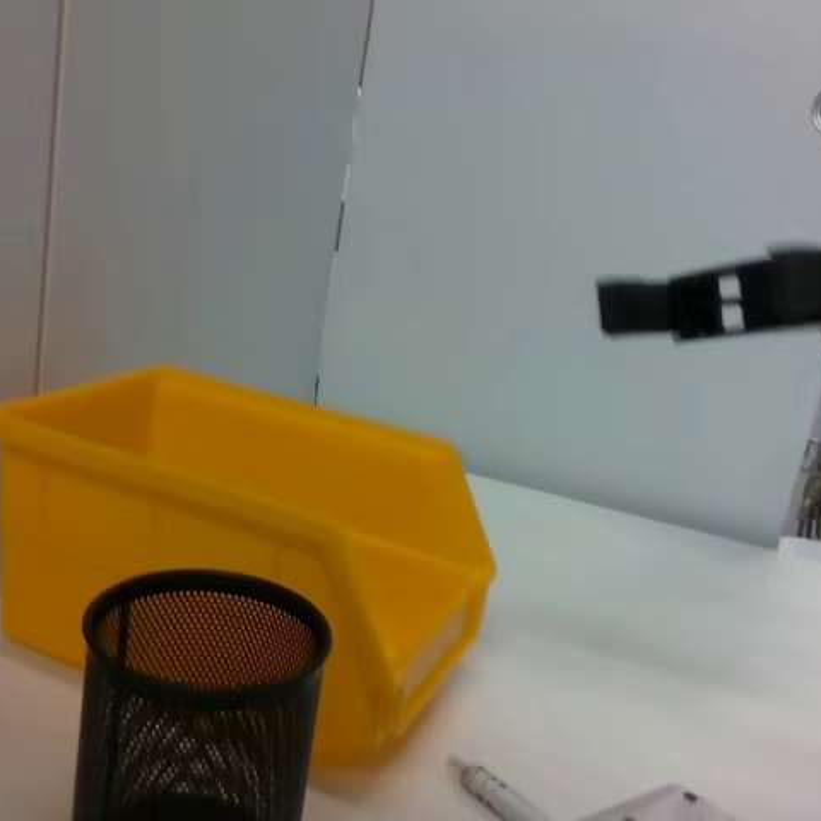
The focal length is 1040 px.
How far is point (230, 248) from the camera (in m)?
0.711
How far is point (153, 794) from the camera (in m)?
0.330
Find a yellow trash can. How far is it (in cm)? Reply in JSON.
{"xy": [235, 515], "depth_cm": 43.0}
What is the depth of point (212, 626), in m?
0.392
